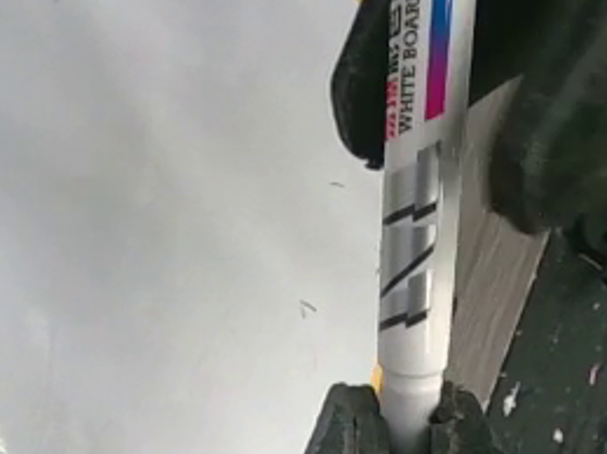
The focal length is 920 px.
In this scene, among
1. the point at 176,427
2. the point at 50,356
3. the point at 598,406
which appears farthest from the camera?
the point at 598,406

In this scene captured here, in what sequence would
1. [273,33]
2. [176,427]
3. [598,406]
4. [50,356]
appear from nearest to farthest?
[50,356] → [176,427] → [273,33] → [598,406]

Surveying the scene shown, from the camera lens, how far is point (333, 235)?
1.069 feet

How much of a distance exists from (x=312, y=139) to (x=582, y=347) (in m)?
0.185

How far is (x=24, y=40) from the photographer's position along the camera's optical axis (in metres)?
0.228

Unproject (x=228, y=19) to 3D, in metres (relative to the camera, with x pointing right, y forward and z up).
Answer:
(-0.021, 0.284, 0.061)

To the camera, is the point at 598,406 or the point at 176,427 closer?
the point at 176,427

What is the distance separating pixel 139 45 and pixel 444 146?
15.6cm

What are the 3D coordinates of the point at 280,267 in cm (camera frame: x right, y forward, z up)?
(-0.7, 30.2, -1.4)

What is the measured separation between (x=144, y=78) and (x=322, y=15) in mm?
86

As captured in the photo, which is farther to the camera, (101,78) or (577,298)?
(577,298)

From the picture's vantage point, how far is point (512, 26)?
0.434ft

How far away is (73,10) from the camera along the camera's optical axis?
0.784ft

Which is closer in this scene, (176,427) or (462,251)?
(176,427)

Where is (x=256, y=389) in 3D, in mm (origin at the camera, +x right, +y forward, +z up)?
(-14, 292, -52)

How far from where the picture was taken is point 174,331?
0.265m

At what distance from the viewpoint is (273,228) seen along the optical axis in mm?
299

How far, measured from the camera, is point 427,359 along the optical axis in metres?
0.124

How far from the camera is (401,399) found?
0.124 metres

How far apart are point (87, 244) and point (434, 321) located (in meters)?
0.138

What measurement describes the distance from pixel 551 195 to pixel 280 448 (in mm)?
215

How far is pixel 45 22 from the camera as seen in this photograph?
233 millimetres

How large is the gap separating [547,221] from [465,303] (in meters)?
0.305
